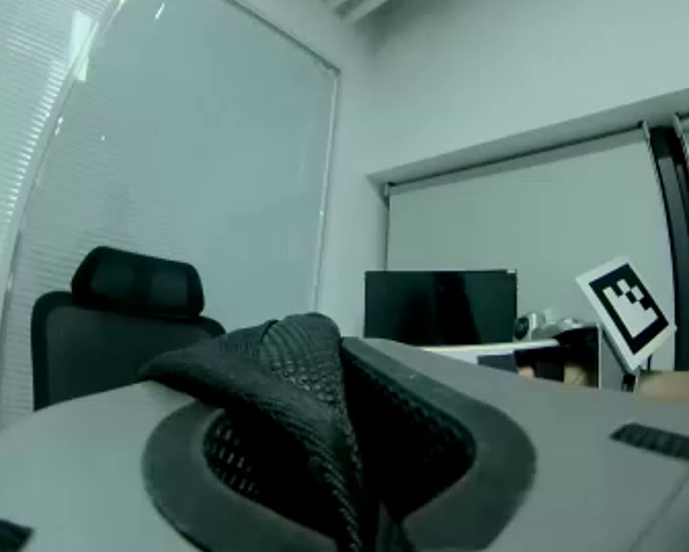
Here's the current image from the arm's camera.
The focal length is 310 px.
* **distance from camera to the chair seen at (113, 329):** 0.73 metres
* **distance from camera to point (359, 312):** 1.63 metres
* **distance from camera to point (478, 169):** 1.42 metres
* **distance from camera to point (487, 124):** 1.25 metres
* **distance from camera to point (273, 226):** 1.28 metres
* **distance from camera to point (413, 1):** 1.58 metres
